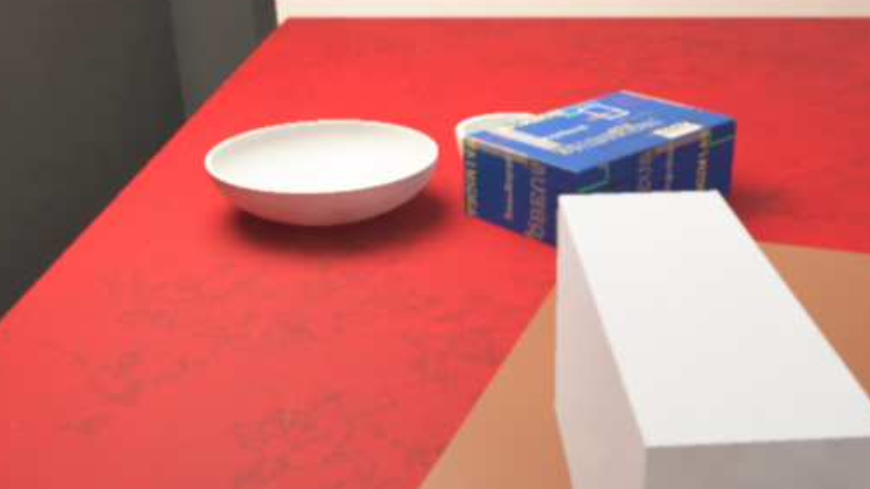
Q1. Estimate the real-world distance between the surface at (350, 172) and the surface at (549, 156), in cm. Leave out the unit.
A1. 18.7

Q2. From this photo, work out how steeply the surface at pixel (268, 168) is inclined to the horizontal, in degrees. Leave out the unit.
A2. 37

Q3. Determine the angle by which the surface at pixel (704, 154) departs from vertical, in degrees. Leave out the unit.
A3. 0

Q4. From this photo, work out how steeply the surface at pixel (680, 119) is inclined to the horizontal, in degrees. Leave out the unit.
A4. 0

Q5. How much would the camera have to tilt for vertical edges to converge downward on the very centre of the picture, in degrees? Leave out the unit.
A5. 68

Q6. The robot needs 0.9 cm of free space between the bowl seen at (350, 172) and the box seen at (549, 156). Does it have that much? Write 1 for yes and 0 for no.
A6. 1

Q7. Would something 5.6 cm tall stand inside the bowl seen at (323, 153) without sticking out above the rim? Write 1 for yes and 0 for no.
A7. 0

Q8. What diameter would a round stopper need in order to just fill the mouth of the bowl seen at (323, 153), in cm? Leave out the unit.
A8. 15.2

